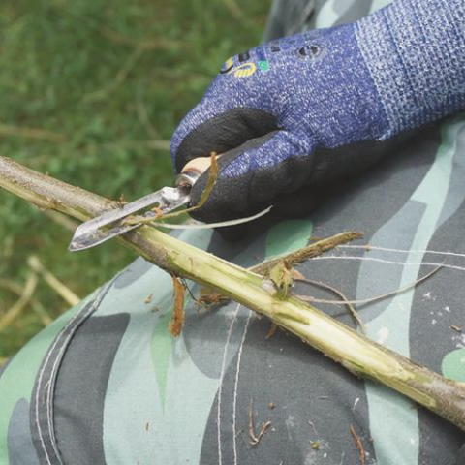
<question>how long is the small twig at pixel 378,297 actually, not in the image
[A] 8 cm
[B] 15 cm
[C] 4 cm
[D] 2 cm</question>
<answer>A</answer>
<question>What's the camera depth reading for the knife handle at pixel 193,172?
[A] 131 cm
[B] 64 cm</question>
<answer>B</answer>
